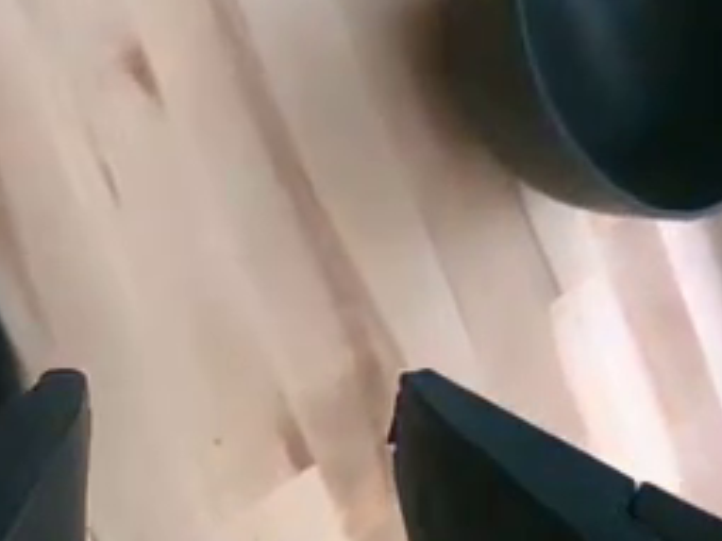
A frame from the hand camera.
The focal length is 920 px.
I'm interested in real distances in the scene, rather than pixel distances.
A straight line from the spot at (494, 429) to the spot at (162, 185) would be 239 millimetres long.
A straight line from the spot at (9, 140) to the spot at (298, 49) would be 121 millimetres long.
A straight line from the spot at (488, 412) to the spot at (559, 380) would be 333 millimetres long.
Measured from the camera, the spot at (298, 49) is 352 millimetres away.
